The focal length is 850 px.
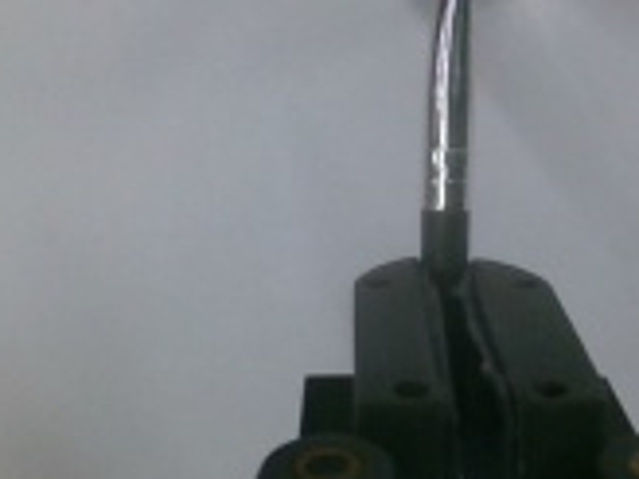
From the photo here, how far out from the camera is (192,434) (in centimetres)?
16.9

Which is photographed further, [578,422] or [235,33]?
[235,33]

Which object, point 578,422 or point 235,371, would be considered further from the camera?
point 235,371

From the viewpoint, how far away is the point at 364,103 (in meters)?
0.188

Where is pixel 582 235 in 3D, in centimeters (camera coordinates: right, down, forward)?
(5.3, -0.1, 16.8)

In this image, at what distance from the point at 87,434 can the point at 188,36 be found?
9.3 centimetres

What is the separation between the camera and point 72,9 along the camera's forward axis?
21.2 cm

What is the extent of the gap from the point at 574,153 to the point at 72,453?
0.120m

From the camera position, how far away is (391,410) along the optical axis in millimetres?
70

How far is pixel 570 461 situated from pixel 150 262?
5.08 inches

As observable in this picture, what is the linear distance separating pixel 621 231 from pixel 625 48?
42mm

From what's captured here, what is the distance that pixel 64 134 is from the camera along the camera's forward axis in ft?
0.655

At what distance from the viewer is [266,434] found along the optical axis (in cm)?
16.6

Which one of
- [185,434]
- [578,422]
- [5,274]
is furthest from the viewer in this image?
[5,274]

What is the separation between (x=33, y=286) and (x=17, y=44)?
0.063 meters

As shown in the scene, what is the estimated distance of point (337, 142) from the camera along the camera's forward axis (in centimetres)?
18.6

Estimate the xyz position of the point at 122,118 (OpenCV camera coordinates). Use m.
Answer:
(-0.045, -0.027, 0.198)

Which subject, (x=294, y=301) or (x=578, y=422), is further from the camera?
(x=294, y=301)

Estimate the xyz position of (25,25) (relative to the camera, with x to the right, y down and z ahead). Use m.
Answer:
(-0.071, -0.052, 0.213)

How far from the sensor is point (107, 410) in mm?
174

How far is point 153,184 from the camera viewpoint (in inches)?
7.51

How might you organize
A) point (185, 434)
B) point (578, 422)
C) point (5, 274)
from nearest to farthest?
point (578, 422) < point (185, 434) < point (5, 274)

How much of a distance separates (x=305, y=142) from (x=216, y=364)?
0.170 feet
